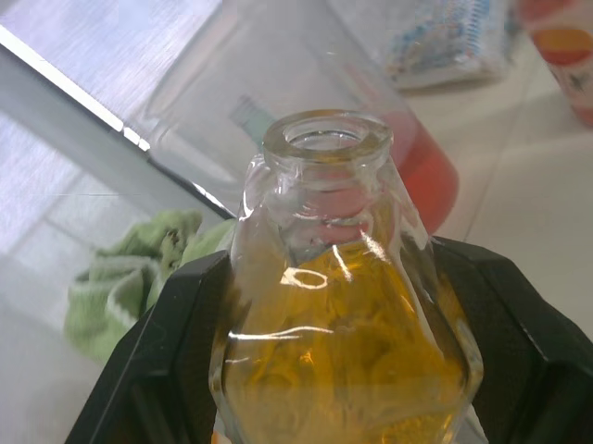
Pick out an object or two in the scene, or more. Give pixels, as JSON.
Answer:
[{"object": "square bottle", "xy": [348, 351]}]

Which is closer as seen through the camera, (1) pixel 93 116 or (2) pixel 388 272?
(2) pixel 388 272

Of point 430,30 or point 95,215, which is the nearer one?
point 430,30

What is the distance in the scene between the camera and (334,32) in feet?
0.930

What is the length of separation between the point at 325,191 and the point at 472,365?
0.149ft

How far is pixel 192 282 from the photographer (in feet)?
0.249

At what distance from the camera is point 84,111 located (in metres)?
0.618

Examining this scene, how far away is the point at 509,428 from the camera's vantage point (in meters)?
0.063

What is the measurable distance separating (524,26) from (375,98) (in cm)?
11.3

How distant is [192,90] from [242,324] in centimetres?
24.1

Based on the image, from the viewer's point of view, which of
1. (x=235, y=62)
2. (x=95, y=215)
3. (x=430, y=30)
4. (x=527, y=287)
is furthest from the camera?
(x=95, y=215)

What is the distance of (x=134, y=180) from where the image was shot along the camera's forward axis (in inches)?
26.50

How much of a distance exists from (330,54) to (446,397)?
267 mm

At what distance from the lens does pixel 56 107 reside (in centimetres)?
61.3

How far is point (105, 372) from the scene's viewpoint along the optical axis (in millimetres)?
61

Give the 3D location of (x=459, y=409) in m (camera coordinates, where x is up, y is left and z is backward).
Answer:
(-0.037, -0.032, -0.070)

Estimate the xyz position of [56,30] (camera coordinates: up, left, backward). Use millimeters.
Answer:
(298, 373, -565)

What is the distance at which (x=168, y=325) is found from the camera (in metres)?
0.066
